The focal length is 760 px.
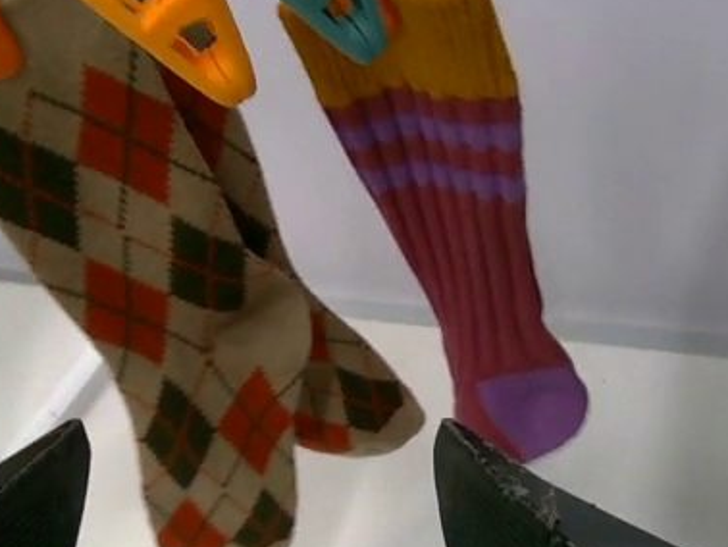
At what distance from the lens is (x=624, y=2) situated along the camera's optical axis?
0.46 metres

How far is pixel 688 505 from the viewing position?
490 millimetres

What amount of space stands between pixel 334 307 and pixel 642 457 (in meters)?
0.30

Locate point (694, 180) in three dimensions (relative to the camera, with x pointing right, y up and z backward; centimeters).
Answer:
(21.3, 6.0, -52.0)

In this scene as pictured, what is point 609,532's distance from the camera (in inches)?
3.71

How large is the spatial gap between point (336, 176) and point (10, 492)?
534 millimetres

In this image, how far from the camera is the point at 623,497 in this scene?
502mm

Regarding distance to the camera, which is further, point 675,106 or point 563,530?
point 675,106

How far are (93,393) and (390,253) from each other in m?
0.30

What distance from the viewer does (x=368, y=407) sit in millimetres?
350

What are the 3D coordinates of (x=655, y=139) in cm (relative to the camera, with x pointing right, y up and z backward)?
(18.4, 8.4, -50.9)

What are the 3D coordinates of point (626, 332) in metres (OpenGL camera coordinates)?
(0.203, -0.047, -0.611)

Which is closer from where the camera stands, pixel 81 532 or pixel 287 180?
pixel 81 532

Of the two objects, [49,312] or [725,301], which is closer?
[725,301]

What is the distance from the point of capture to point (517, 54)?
1.643 ft

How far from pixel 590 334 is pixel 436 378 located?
12.6cm

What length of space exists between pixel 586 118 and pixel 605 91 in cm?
2.2

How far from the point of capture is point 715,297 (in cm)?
57.7

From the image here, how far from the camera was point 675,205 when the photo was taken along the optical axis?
0.54 metres

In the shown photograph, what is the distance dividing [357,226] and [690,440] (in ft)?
0.98

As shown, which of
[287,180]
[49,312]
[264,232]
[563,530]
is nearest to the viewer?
[563,530]

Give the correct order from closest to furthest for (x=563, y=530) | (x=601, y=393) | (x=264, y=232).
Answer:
(x=563, y=530) → (x=264, y=232) → (x=601, y=393)

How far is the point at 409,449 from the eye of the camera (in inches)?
22.31
